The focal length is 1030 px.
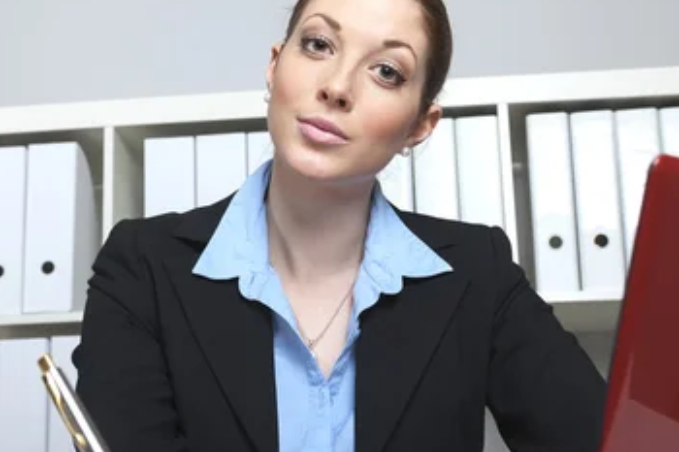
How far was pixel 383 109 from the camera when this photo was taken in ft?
4.28

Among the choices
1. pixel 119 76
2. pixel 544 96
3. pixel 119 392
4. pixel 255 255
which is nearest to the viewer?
pixel 119 392

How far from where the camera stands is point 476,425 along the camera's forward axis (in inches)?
52.2

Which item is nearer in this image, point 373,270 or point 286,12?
point 373,270

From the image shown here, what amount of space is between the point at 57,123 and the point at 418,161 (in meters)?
0.73

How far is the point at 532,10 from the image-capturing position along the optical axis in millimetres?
2549

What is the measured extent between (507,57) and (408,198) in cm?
66

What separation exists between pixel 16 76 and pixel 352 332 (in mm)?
1634

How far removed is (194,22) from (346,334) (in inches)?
57.8

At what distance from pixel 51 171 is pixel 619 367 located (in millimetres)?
1698

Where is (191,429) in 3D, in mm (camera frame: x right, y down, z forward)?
(-177, 243, 1215)

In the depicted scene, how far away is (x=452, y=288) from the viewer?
132cm

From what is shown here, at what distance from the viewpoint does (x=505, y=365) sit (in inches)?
51.3

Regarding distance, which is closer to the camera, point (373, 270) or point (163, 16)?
point (373, 270)

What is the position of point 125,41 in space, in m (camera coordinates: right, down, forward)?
(-0.54, -0.47, 2.59)

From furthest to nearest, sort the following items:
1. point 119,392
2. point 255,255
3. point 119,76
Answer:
point 119,76 → point 255,255 → point 119,392

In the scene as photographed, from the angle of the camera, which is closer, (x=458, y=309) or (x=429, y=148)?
(x=458, y=309)

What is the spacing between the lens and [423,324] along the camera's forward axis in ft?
4.23

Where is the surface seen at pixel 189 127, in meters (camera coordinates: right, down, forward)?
(-0.31, -0.21, 2.14)

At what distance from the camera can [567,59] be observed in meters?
2.52

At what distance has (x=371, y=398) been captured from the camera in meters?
1.23

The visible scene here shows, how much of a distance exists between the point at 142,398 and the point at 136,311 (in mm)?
140

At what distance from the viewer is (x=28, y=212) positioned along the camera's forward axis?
6.73ft
